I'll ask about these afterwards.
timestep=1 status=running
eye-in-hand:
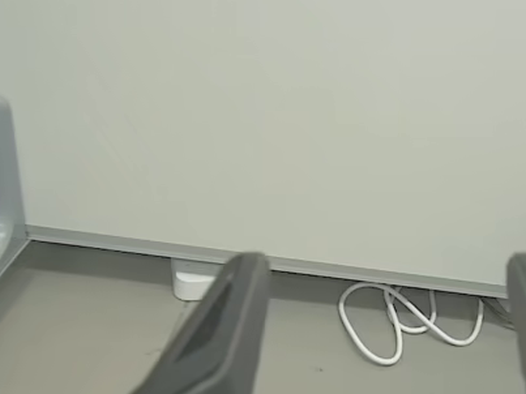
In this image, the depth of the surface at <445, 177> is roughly 721 mm.
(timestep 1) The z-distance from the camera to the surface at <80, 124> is 757 mm.
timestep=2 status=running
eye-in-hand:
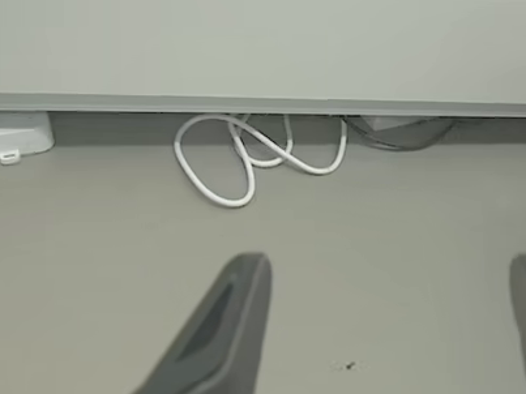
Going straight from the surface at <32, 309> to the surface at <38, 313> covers 6 mm.
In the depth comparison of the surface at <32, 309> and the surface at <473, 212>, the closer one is the surface at <32, 309>.
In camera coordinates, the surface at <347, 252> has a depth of 659 mm.
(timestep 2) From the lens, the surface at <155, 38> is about 656 mm away.
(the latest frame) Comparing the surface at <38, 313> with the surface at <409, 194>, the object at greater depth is the surface at <409, 194>.
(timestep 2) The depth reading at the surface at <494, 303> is 611 mm.
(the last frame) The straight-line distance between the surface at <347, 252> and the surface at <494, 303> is 159 mm.
